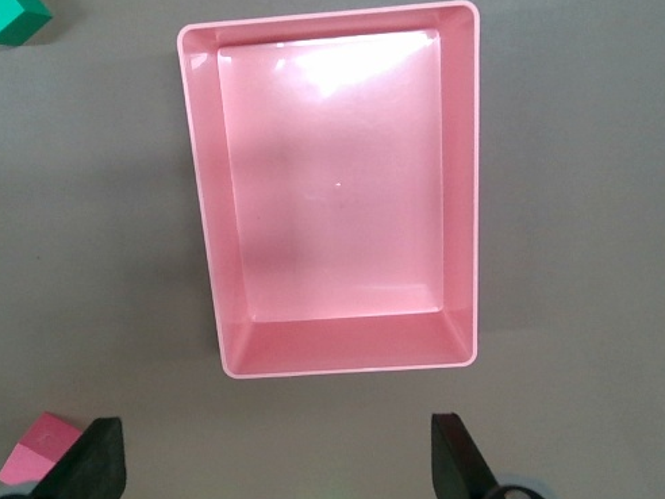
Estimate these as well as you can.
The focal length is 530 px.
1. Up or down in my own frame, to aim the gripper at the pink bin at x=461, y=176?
Move the gripper up.
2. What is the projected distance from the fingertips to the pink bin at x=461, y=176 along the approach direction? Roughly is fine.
Something like 0.33 metres.
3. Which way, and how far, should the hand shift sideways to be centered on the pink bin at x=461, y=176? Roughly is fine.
About 0.15 metres to the right.
